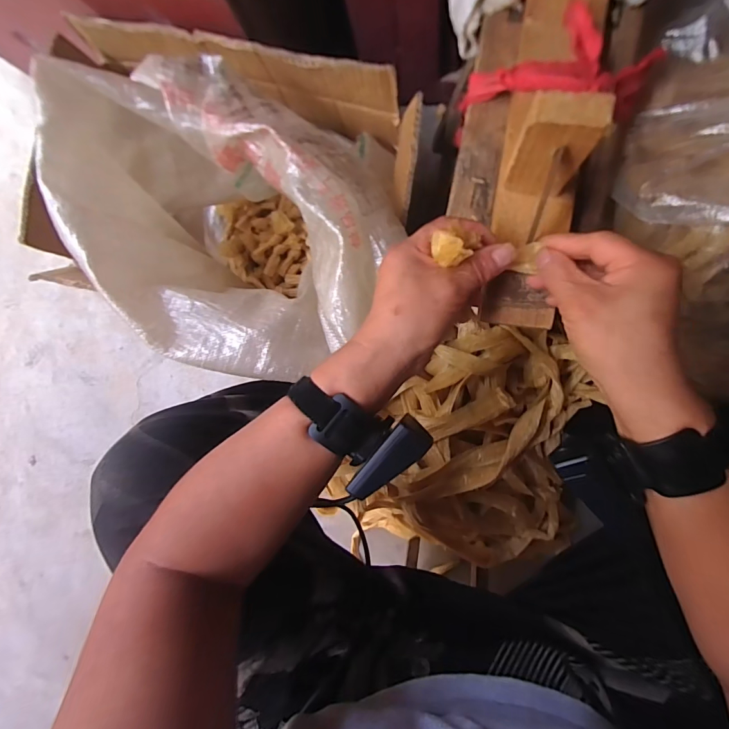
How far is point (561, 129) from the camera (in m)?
0.268
